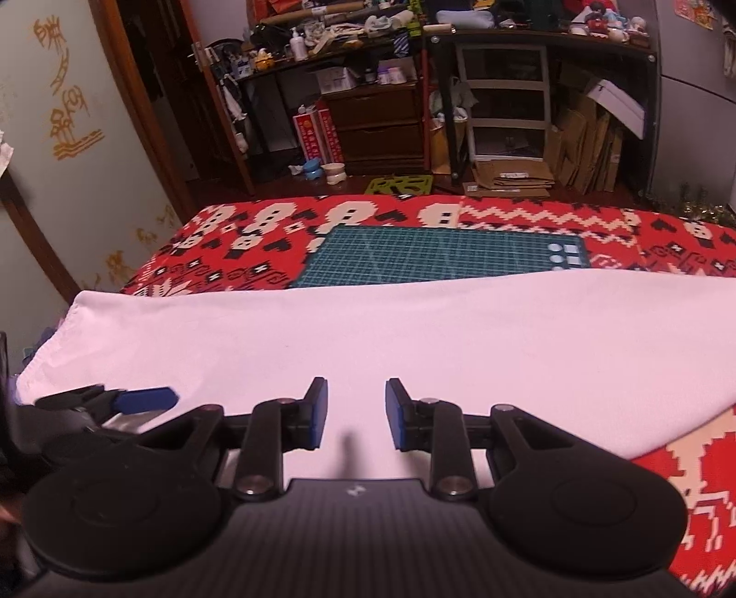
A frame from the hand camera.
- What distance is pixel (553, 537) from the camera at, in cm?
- 3.8 centimetres, roughly.
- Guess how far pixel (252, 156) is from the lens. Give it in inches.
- It's 79.5 inches away.
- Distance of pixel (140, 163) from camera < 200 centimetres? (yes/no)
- Yes.
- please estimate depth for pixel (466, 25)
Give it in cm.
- Its depth is about 96.4 centimetres.
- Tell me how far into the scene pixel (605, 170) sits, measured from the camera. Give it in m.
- It's 1.180 metres away.
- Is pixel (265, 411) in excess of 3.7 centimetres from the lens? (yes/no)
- Yes.
